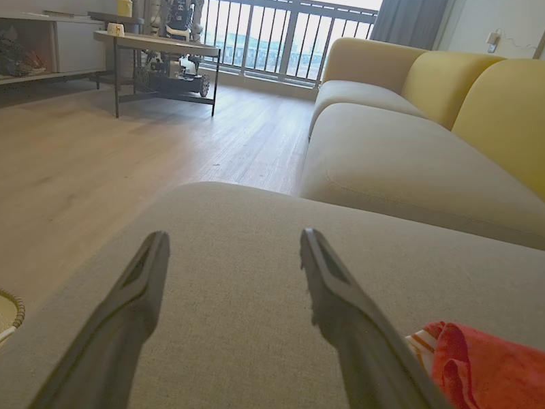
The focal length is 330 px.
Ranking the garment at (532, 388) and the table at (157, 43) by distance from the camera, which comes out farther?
table
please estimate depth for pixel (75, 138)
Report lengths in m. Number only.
1.58
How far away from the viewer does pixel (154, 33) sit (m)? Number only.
2.70
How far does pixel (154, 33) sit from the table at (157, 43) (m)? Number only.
0.95
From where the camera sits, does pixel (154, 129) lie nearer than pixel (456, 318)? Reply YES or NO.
NO
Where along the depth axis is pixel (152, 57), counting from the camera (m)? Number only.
2.82
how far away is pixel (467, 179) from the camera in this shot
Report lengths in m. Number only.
0.84
